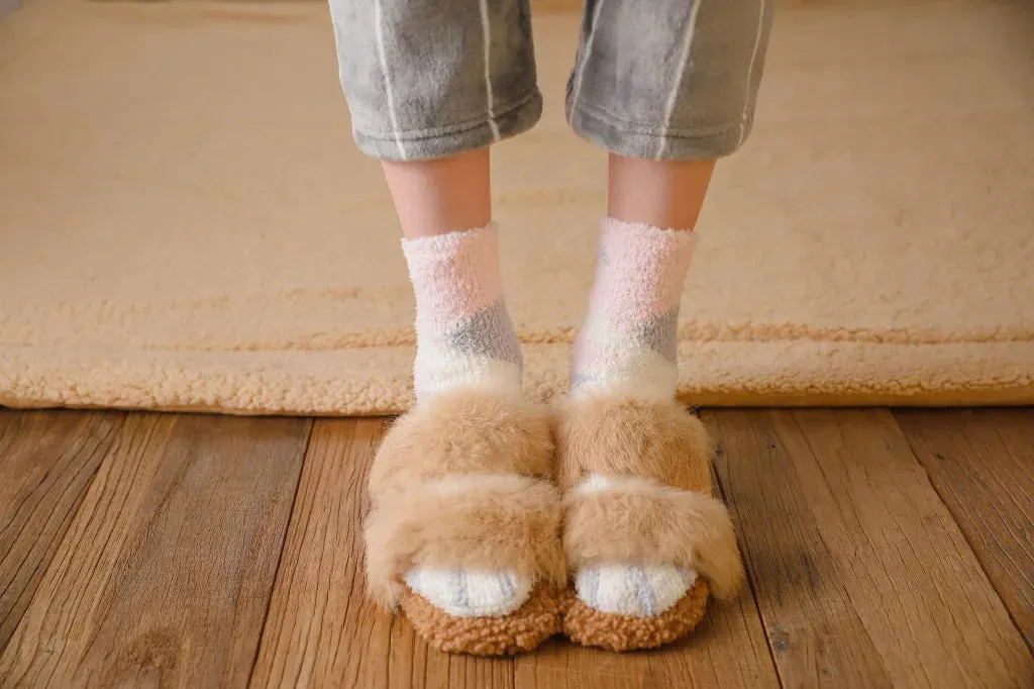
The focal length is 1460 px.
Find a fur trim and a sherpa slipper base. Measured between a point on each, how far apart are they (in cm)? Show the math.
Fur trim: pixel (466, 529), depth ≈ 97.0 cm
Sherpa slipper base: pixel (487, 628), depth ≈ 96.7 cm
Offset in the image plane ≈ 6.6 cm
Depth offset = 97.0 - 96.7 = 0.3 cm
Straight-line distance = √(offset in the image plane² + depth offset²) = √(6.6² + 0.3²) = 6.6 cm
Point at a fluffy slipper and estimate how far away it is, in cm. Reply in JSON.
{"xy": [469, 522], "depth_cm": 97.2}
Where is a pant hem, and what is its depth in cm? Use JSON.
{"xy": [454, 134], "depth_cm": 94.9}
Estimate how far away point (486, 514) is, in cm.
97.5
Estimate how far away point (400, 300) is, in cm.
134.2
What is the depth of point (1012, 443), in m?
1.181
